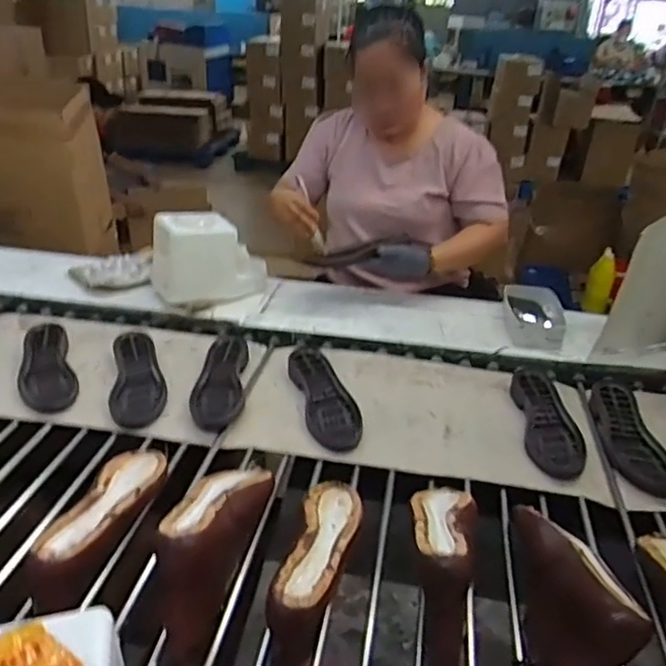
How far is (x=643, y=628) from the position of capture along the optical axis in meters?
0.639

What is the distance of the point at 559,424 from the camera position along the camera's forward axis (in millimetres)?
1086

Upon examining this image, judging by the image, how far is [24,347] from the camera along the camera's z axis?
1.181 meters

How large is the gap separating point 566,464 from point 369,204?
80.3 cm

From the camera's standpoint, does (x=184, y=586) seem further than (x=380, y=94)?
No

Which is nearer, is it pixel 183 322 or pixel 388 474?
pixel 388 474

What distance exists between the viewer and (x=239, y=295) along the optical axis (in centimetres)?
135.0

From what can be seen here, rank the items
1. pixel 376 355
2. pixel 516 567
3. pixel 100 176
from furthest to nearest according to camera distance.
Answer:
pixel 100 176 → pixel 376 355 → pixel 516 567

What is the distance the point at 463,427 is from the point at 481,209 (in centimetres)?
59.6

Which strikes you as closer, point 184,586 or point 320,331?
point 184,586

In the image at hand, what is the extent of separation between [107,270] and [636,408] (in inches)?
46.94

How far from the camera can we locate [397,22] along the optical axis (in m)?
1.268

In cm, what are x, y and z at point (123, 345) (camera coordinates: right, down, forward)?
(-41.8, 2.6, 119.2)

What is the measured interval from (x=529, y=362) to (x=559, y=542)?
618 millimetres

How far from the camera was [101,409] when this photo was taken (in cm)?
104.5

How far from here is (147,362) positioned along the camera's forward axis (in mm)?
1164

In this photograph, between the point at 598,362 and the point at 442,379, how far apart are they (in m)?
0.440

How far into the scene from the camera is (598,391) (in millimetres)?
1181

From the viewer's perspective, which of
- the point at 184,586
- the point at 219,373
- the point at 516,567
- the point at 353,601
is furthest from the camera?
the point at 219,373

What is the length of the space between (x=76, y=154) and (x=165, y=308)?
1.097m

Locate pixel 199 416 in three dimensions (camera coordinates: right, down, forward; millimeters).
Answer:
(-234, 146, 1045)

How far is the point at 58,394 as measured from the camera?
3.514ft

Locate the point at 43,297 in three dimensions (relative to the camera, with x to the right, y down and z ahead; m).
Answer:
(-0.665, -0.081, 1.375)
